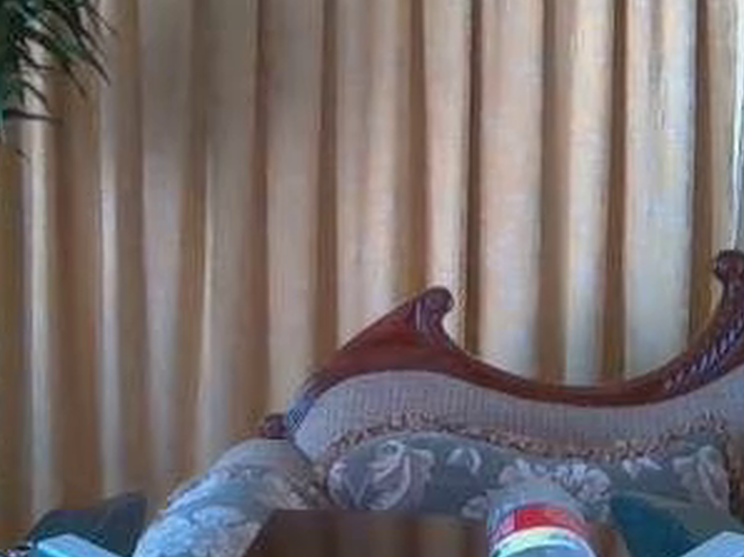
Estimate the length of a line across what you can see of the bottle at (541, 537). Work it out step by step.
Real size ≈ 5.5 cm
Edges: (490, 537), (587, 537)
Size in the image = 587 - 490 = 97 px
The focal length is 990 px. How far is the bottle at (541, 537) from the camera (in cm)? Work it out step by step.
Distance = focal length × real size / size in the image = 990 × 5.5 / 97 = 56.1 cm
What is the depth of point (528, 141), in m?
2.396
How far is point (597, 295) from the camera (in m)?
2.412
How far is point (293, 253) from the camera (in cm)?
252.0
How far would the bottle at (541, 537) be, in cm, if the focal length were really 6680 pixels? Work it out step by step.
Distance = focal length × real size / size in the image = 6680 × 5.5 / 97 = 378.8 cm
